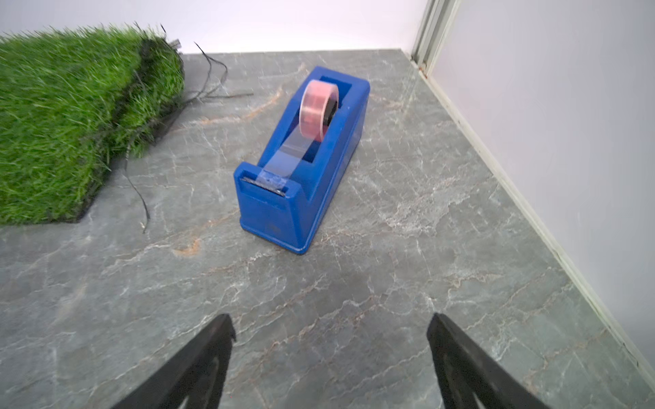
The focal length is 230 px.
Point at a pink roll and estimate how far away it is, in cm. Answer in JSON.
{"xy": [319, 91], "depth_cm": 18.1}
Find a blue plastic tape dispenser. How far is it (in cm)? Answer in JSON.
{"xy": [287, 188], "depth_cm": 14.5}
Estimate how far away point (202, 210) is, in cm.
20.7
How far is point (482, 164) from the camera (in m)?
0.27
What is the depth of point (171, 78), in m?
0.26
